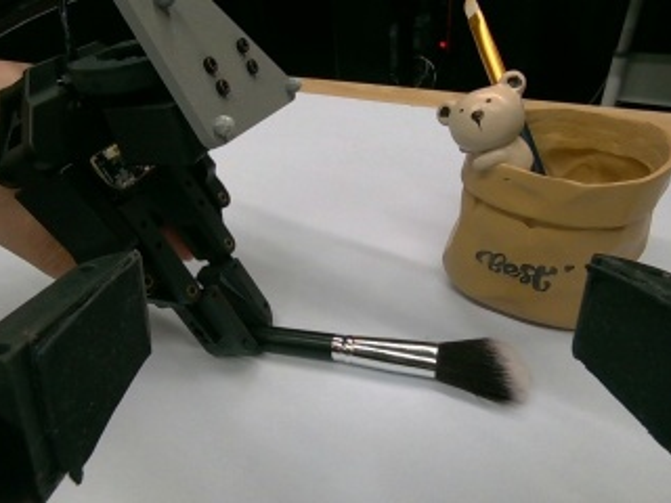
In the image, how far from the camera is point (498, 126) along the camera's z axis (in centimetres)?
17.1

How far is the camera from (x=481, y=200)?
0.190 m

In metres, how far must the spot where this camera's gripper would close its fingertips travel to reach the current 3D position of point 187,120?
0.064

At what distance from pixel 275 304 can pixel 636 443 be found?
0.165 meters

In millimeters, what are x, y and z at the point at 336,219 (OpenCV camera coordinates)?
(0, -22, 306)

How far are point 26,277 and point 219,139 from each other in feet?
0.794

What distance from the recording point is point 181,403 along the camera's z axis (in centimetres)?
20.1

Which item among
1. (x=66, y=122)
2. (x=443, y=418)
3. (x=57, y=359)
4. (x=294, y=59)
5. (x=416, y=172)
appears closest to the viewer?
(x=57, y=359)

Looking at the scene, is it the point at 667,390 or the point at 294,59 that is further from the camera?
the point at 294,59

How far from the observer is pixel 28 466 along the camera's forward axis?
0.059m

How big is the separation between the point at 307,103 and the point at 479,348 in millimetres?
369

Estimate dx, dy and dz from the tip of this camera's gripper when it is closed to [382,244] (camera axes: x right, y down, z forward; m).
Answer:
(0.023, -0.011, 0.164)

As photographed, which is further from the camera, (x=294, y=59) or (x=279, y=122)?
(x=294, y=59)

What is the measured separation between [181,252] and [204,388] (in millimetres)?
64

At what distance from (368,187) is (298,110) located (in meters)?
0.188

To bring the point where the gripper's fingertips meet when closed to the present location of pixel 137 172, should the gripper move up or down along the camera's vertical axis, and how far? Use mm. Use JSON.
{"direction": "up", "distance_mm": 35}

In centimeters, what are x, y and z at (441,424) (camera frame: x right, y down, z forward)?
(4.1, 6.8, 17.9)

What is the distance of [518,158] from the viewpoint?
178mm

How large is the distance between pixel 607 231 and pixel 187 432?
183mm

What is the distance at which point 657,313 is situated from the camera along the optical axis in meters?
0.074

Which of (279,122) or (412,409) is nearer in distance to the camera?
(412,409)

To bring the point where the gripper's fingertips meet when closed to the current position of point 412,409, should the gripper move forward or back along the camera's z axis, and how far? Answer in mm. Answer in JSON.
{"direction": "forward", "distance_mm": 73}

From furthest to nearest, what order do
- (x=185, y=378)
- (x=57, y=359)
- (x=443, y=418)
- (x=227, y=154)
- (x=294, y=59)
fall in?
(x=294, y=59)
(x=227, y=154)
(x=185, y=378)
(x=443, y=418)
(x=57, y=359)

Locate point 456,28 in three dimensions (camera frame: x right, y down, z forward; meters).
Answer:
(0.495, -0.919, 1.883)

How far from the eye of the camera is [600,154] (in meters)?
0.209

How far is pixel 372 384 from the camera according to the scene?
0.648ft

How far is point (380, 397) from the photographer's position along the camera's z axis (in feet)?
0.629
